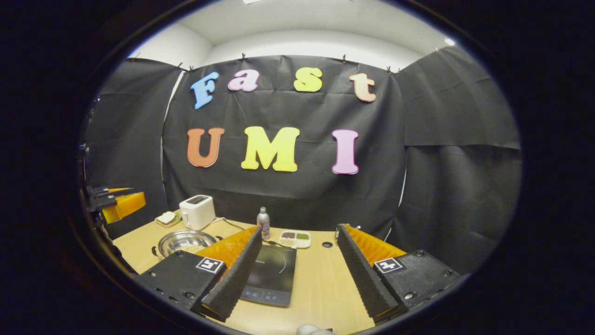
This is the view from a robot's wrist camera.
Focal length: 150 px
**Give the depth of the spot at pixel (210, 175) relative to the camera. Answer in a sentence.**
The camera sees the spot at pixel (210, 175) at a depth of 34.7 inches.

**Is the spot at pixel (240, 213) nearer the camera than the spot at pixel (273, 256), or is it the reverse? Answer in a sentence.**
Of the spot at pixel (240, 213) and the spot at pixel (273, 256), the one in front from the camera's view is the spot at pixel (273, 256).

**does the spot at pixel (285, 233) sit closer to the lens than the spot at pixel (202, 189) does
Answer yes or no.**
Yes

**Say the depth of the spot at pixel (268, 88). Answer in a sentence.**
Along the camera's viewing axis, the spot at pixel (268, 88) is 34.4 inches out.

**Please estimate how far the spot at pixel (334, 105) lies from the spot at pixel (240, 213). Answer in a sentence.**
Measured in 3D, the distance from the spot at pixel (334, 105) to the spot at pixel (240, 213) is 39.5 inches.

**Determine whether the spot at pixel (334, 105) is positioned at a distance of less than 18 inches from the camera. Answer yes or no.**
No

